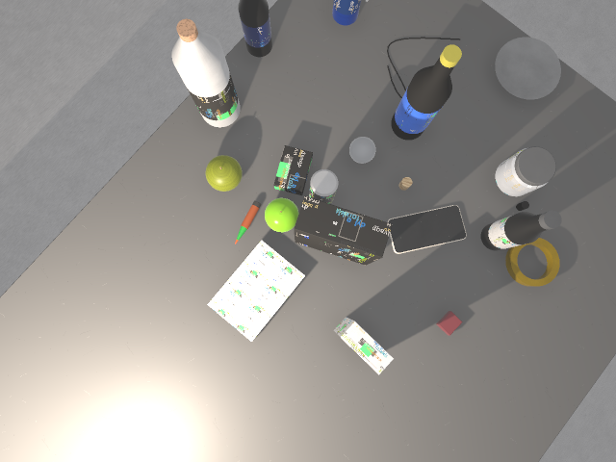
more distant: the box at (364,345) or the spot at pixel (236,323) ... the spot at pixel (236,323)
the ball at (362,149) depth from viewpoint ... 95.7cm
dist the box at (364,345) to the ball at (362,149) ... 40.2cm
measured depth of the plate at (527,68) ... 104.4cm
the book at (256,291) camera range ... 94.1cm
